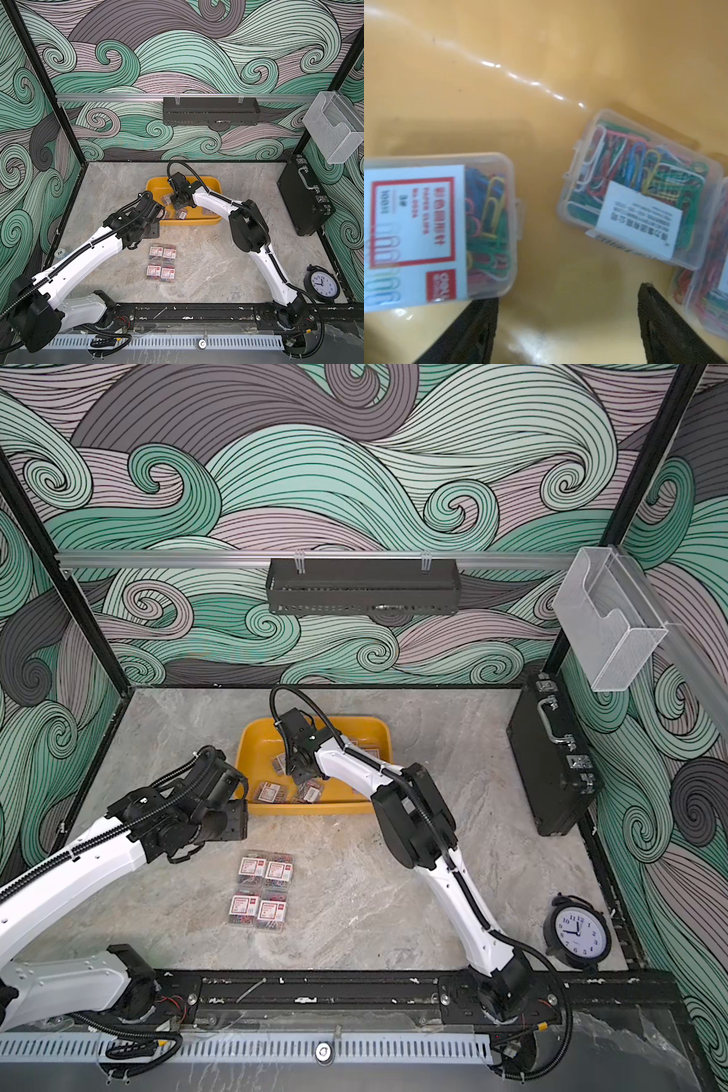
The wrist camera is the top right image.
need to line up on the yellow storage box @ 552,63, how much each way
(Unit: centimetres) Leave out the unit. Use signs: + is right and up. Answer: (-0.7, 9.1)
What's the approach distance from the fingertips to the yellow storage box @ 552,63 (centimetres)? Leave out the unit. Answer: 4.6
